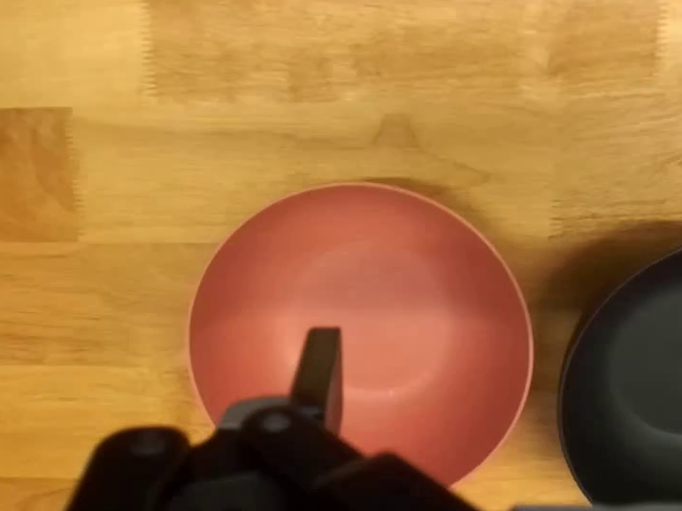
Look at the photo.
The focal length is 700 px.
(1) how far apart the black bowl at (672, 350) and the reddish-brown bowl at (395, 312)
[mm]
Solution: 158
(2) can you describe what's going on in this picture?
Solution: a wooden surface is seen from above with an empty pinkish-red bowl near the middle and a dark bowl partly cut off at the right edge. a dark gripper reaches in from the bottom, with its finger over the reddish bowl.
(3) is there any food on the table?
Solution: no, there isn't any
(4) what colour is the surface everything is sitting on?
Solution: light yellowish-brown
